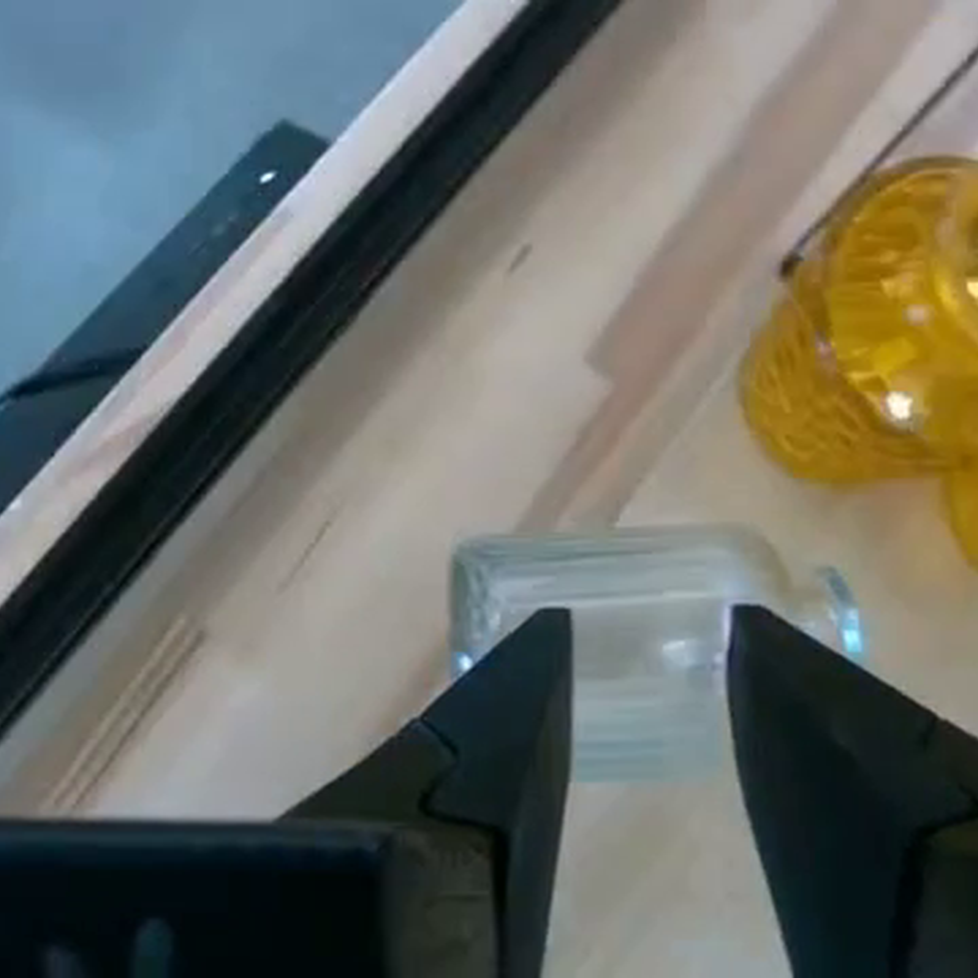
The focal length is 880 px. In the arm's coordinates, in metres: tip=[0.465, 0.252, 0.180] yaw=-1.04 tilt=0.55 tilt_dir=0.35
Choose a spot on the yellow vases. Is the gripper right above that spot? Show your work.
Yellow vases: pixel (957, 340)
Going straight down, the gripper lands at: (552, 663)
Error right in the image ≈ 0.070 m
Error up in the image ≈ 0.061 m
Image right, in the arm's axes = (cos(yaw), sin(yaw)) = (cos(-1.04), sin(-1.04)) = (0.506, -0.862)
Image up, in the arm's axes = (-sin(yaw), cos(yaw)) = (0.862, 0.506)
Move = error right × image right + error up × image up = 0.070 × (0.506, -0.862) + 0.061 × (0.862, 0.506) = (0.088, -0.029) m
Target = tip + move = (0.465, 0.252) + (0.088, -0.029) = (0.553, 0.223) m
Distance to move = √(0.088² + (-0.029)²) = 0.093 m
Lined up (within 0.02 m)? 0.093 ≥ 0.02, so no
